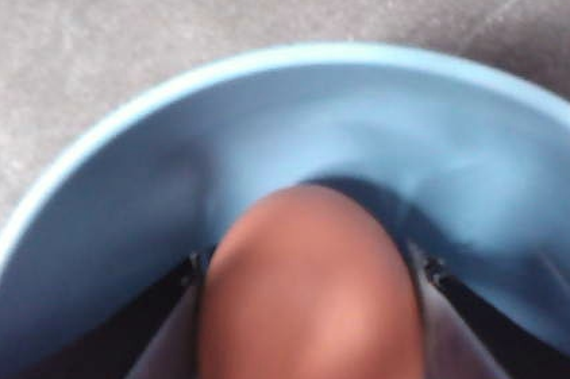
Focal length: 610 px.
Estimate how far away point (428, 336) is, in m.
0.113
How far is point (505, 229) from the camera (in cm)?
12.0
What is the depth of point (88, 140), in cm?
9.4
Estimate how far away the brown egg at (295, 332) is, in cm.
11.3
